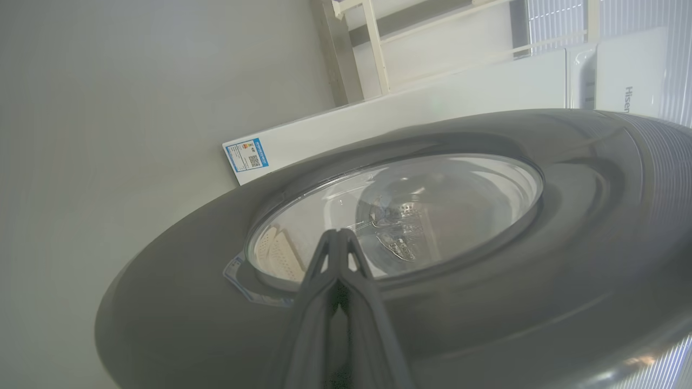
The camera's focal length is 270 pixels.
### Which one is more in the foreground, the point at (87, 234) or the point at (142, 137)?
The point at (87, 234)

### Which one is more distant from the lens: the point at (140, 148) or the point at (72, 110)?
The point at (140, 148)

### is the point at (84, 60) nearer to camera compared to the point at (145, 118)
Yes

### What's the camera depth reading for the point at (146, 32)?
53.4cm

